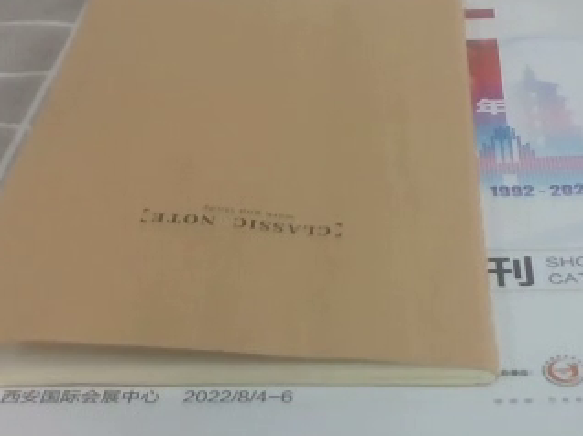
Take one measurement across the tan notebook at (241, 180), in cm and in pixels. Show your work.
True span ≈ 14.3 cm
Edge pixels: (5, 182), (476, 180)
Apparent span = √((476 - 5)² + (182 - 180)²) = 471 px
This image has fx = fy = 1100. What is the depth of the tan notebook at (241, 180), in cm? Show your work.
Depth = focal length · true span / apparent span = 1100 · 14.3 / 471 = 33.4 cm
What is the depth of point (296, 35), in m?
0.405
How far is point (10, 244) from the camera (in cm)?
31.1
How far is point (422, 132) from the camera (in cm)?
36.4
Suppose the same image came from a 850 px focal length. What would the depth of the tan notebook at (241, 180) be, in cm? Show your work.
Depth = focal length · true span / apparent span = 850 · 14.3 / 471 = 25.8 cm
